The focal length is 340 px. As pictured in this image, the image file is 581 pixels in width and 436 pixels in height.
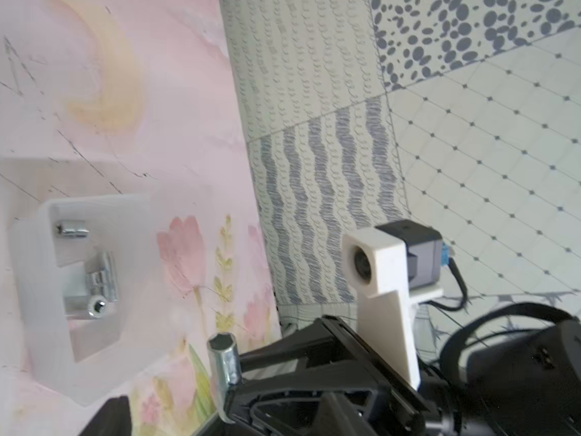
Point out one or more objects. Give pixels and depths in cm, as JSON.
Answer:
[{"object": "storage box", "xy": [37, 305], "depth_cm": 23.5}]

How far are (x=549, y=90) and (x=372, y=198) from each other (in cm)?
28.5

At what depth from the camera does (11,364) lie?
0.237 m

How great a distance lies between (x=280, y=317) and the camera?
2.617 feet

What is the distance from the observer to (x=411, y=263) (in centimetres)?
20.7

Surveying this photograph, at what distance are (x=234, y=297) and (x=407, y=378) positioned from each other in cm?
38.2

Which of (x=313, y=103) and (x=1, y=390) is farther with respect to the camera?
(x=313, y=103)

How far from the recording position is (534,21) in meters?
0.592

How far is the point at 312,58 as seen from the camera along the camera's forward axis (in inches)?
27.92

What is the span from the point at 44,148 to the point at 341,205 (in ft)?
1.781

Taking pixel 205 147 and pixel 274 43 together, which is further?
pixel 274 43

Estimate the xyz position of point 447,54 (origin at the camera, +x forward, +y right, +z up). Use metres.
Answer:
(0.633, 0.250, 0.253)

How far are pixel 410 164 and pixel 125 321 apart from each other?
540 millimetres

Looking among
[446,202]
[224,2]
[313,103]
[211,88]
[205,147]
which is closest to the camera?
[205,147]

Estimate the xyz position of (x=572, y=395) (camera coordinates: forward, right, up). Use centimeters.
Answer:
(20.9, 14.2, -8.7)

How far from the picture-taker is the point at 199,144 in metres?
0.535

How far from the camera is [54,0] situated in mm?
325

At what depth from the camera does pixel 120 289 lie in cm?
34.6
